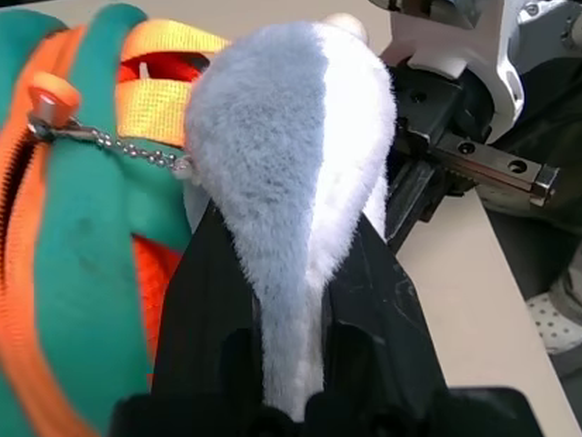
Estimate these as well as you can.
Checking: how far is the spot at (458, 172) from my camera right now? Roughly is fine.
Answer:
22 centimetres
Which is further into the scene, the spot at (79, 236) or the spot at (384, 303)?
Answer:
The spot at (79, 236)
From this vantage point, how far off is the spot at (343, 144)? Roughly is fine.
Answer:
10 centimetres
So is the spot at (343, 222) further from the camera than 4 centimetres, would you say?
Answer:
Yes
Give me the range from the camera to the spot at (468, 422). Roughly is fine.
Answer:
6 centimetres
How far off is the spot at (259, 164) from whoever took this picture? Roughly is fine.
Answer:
10 centimetres
